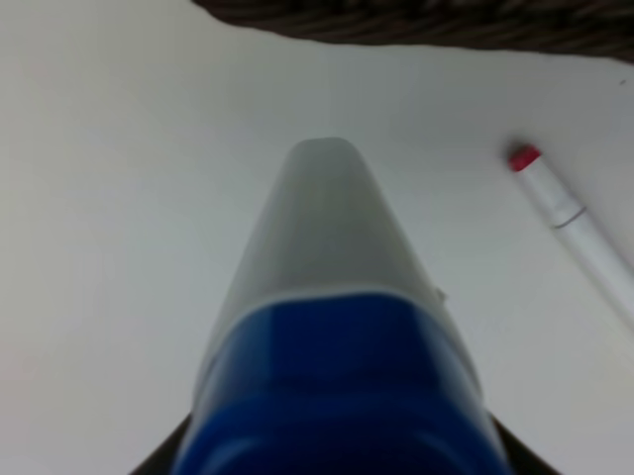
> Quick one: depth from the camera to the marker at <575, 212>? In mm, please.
288
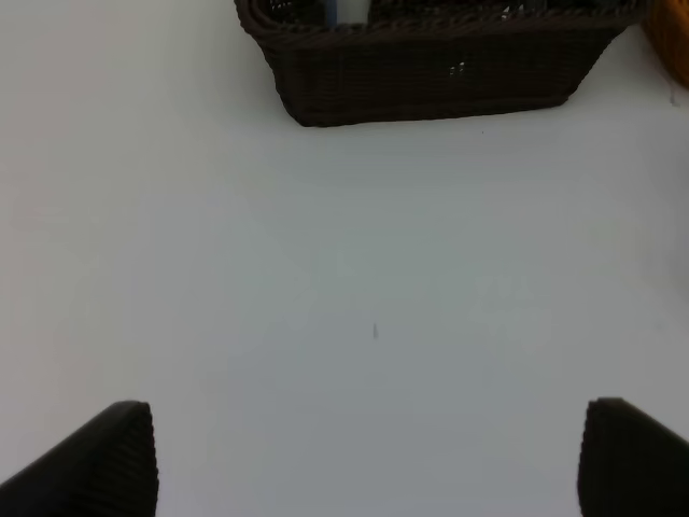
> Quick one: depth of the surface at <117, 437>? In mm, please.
106
